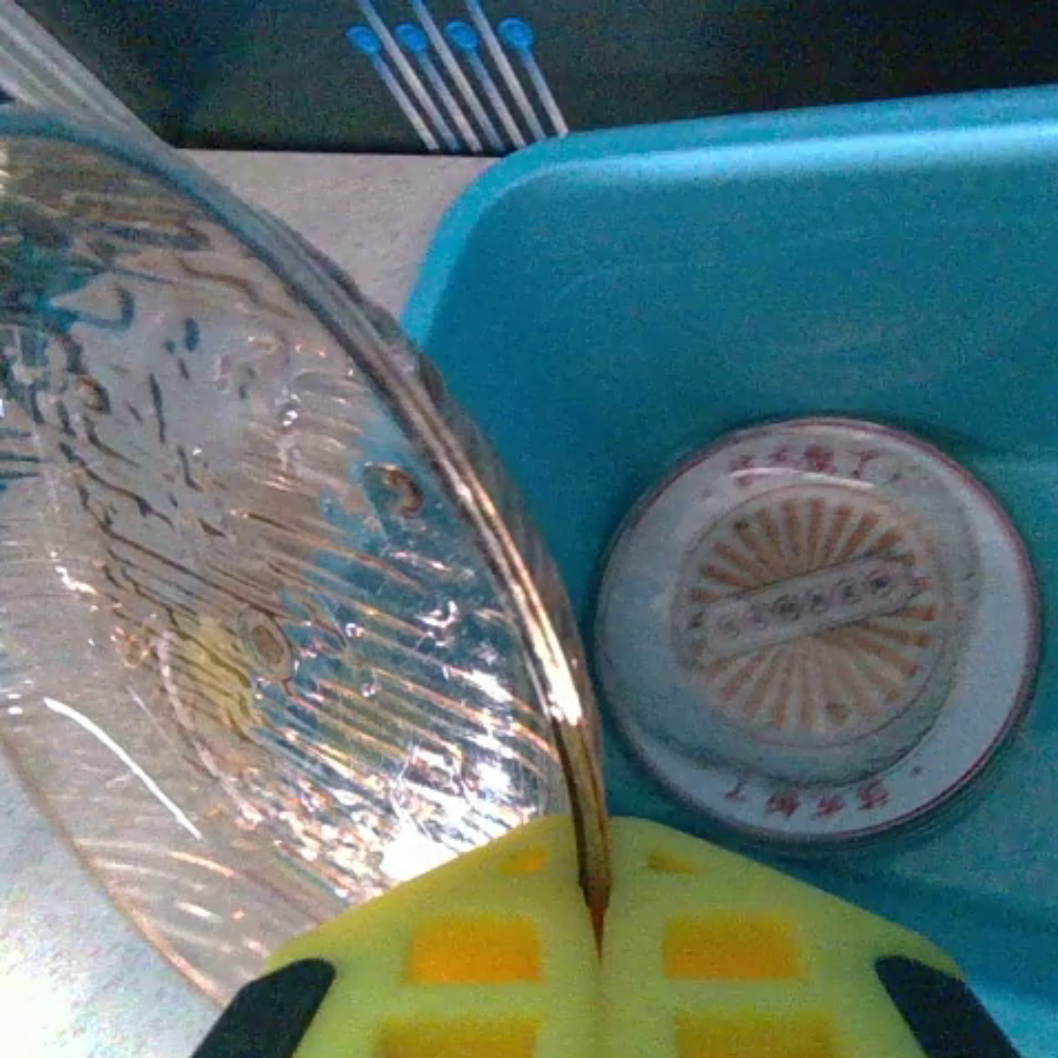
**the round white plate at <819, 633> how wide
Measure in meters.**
0.171 meters

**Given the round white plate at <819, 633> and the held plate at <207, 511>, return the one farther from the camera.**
The round white plate

